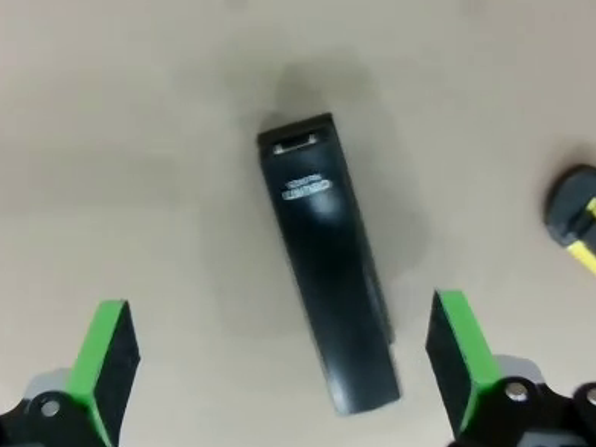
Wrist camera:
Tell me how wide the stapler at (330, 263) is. 3.0 cm
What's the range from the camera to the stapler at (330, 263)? 20.0 cm
